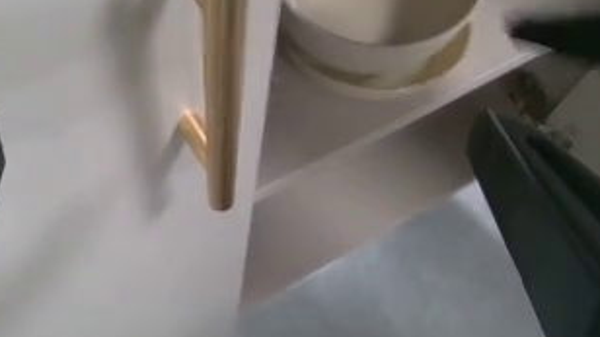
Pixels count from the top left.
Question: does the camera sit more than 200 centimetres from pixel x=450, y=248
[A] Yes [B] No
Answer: B

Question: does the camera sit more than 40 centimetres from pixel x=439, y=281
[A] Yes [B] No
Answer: A

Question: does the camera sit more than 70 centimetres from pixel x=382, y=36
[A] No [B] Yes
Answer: A

